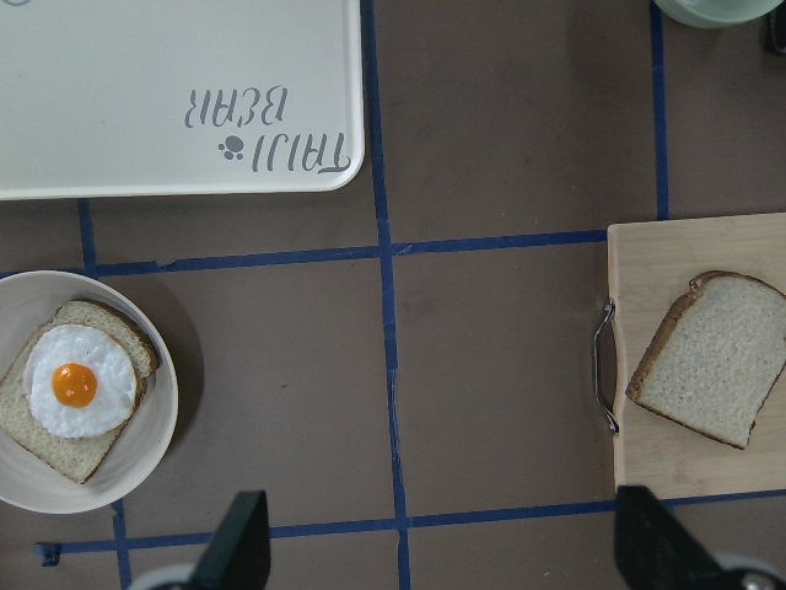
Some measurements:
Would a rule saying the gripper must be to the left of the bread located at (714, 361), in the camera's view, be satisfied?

yes

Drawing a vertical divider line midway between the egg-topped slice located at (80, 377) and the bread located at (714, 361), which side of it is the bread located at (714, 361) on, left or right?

right

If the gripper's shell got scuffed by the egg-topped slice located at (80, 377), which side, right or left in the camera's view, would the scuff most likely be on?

left

